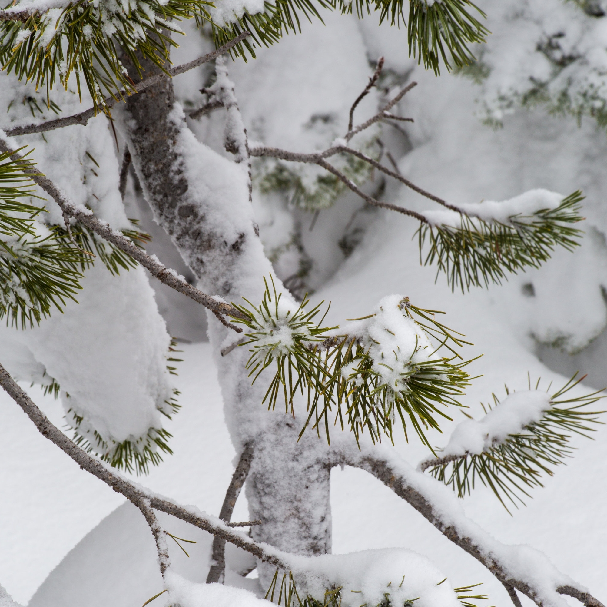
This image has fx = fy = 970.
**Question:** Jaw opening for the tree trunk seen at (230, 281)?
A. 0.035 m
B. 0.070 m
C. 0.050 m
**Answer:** B. 0.070 m

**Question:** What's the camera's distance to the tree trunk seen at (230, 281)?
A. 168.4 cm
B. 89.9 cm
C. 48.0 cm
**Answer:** B. 89.9 cm

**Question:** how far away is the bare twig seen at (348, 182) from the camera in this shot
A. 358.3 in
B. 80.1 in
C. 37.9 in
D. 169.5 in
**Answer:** C. 37.9 in

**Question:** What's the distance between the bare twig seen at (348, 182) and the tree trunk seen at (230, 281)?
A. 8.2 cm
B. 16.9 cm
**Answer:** B. 16.9 cm

